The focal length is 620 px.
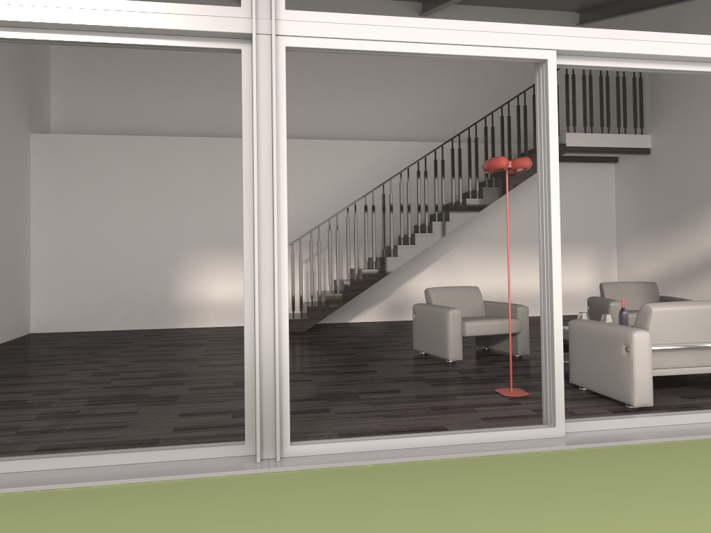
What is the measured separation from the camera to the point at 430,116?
11.5 m

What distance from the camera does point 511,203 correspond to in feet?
35.0

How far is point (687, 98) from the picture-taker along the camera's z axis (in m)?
9.23

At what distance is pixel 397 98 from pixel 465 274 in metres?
3.50

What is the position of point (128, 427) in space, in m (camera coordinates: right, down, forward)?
(-1.43, 1.16, 3.86)

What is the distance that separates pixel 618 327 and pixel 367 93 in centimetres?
790

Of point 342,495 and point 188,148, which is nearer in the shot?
point 342,495

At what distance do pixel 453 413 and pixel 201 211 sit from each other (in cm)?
659

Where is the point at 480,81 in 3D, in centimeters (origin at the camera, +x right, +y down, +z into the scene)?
(237, -306, 1168)

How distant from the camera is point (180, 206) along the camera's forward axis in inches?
379

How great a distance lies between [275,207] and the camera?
10.3ft

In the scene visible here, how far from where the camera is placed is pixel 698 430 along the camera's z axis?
356cm

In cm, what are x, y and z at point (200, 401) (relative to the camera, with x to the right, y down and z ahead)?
(-115, 118, 456)

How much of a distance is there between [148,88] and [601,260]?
334 inches

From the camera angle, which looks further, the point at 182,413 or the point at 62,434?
the point at 182,413

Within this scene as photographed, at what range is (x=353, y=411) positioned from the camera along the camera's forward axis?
4.19 m

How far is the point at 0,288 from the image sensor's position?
804 centimetres

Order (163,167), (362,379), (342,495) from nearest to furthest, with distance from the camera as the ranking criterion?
(342,495), (362,379), (163,167)

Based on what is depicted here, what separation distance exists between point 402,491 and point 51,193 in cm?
833

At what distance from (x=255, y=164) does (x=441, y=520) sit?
6.11ft

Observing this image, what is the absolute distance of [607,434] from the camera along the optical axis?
11.5 ft

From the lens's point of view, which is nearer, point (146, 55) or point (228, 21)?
point (228, 21)

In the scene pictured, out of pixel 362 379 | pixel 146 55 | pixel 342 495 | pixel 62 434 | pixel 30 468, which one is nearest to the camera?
pixel 342 495
